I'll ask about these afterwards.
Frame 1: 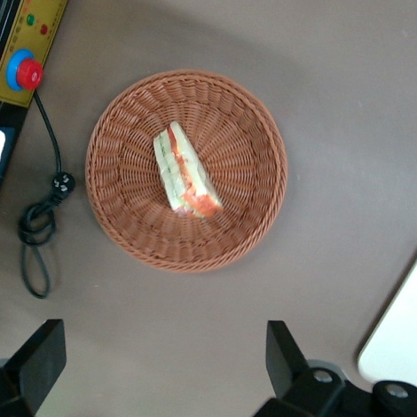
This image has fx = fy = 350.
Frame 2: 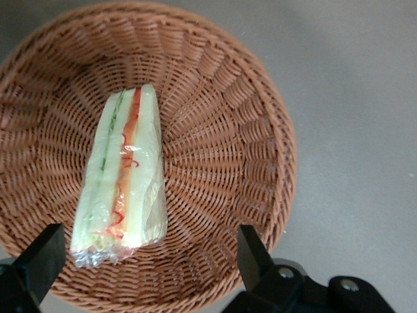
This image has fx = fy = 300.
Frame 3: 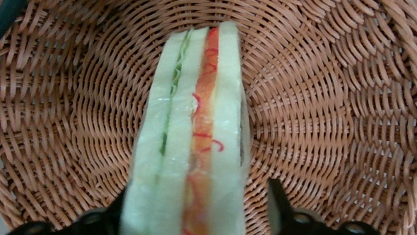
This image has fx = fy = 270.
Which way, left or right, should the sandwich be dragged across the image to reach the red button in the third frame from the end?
Left.
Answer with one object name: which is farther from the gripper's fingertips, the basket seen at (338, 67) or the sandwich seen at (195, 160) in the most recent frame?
The basket.
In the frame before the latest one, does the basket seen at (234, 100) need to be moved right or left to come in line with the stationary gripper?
Left.
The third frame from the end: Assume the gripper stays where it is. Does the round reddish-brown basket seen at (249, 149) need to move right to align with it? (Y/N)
N.
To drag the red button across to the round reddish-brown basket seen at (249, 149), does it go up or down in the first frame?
Down.
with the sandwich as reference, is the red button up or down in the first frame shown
Up.
